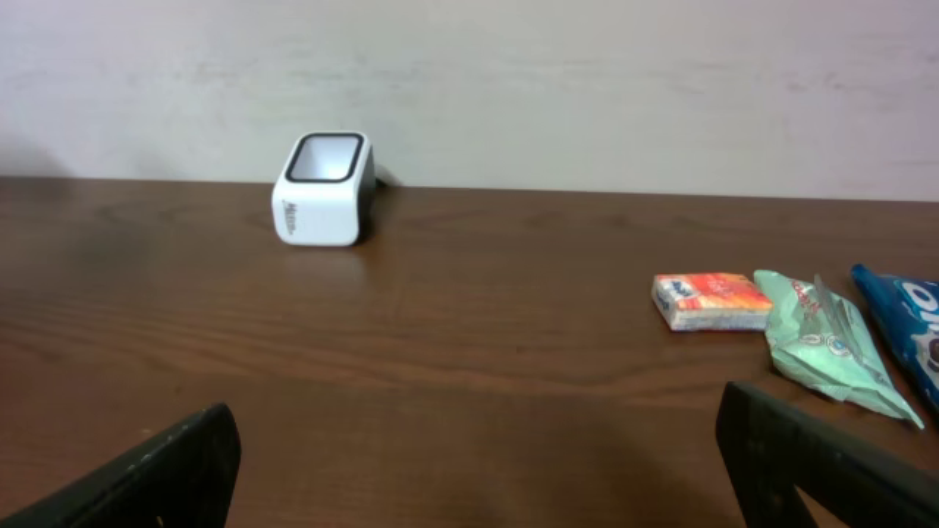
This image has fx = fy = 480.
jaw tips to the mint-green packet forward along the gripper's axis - 17.4 cm
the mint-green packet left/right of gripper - right
